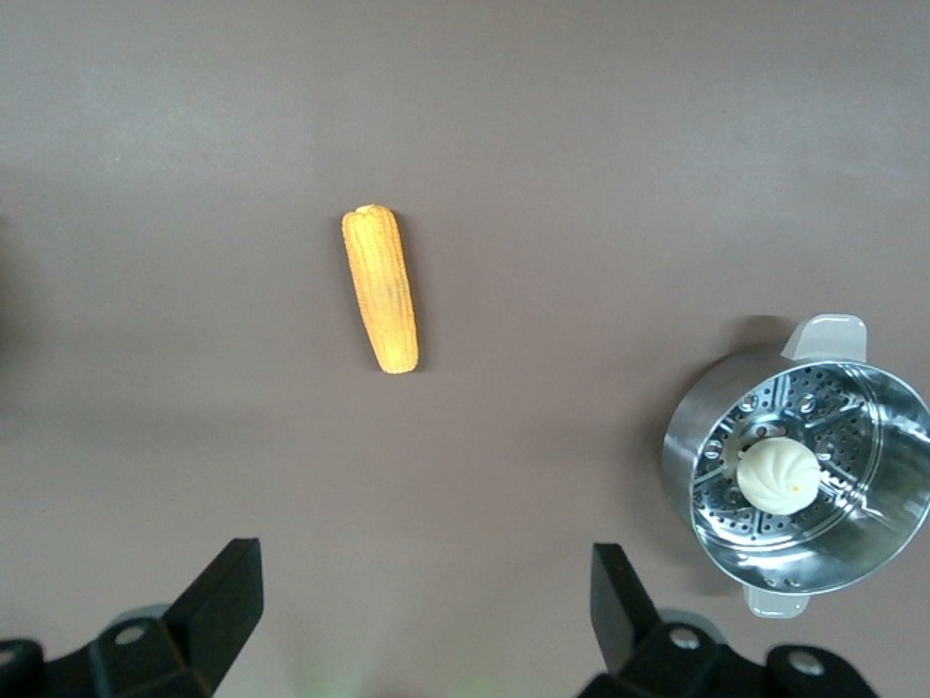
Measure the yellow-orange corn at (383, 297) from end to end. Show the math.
Actual size ≈ 15.6 cm
Endpoints: (365, 205), (399, 373)
Size in the image = sqrt((399 - 365)^2 + (373 - 205)^2) = 171 px
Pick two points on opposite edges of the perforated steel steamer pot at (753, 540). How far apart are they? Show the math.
Actual size ≈ 25.2 cm
Endpoints: (730, 356), (879, 568)
Size in the image = sqrt((879 - 730)^2 + (568 - 356)^2) = 259 px
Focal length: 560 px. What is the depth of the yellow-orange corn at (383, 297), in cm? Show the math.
Depth = focal length * actual size / size in the image = 560 * 15.6 / 171 = 51.1 cm
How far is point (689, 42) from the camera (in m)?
0.50
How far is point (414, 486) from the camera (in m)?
0.60
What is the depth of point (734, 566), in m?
0.57
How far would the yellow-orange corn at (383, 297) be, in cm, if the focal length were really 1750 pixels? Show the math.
Depth = focal length * actual size / size in the image = 1750 * 15.6 / 171 = 159.6 cm
